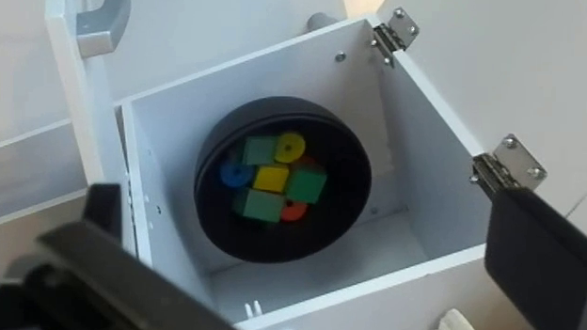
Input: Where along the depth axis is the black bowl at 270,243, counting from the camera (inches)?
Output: 28.2in
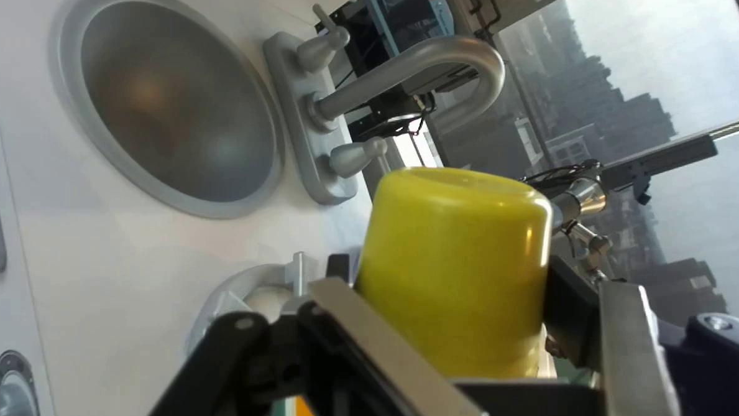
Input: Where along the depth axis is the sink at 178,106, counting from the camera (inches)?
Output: 12.1in
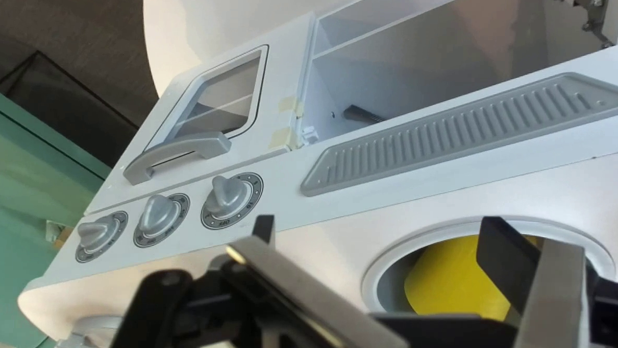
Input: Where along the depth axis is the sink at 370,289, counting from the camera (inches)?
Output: 11.0in
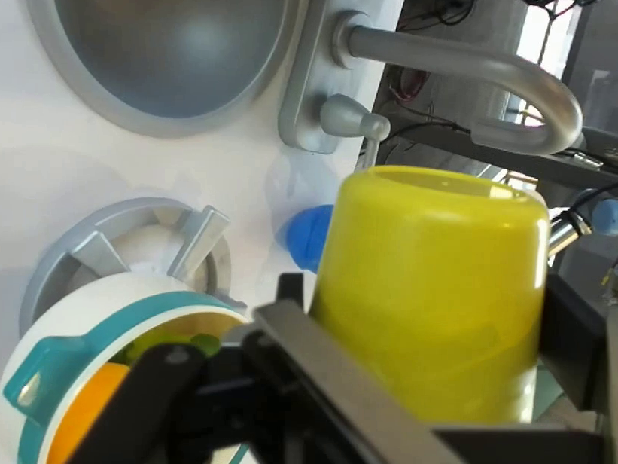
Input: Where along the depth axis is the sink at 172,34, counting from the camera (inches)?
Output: 11.9in
